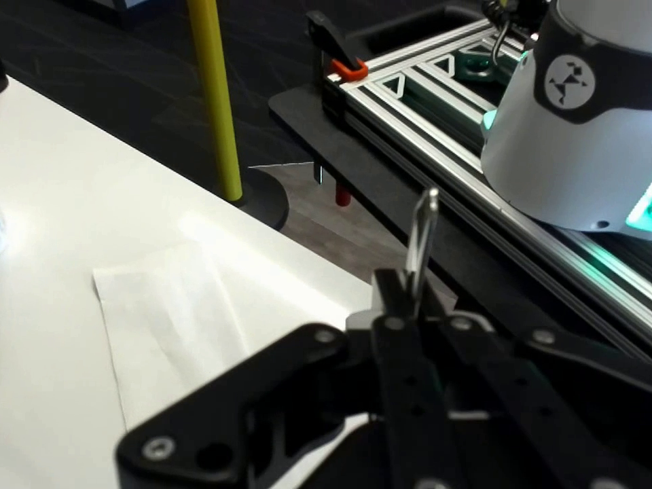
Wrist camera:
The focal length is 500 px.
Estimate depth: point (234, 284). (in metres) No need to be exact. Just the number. 0.36
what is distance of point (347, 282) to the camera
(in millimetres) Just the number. 367
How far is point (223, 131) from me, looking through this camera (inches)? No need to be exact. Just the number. 55
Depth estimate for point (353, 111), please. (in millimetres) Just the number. 545
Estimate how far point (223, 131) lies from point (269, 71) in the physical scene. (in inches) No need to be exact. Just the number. 40
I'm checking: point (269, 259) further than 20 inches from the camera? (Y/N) N
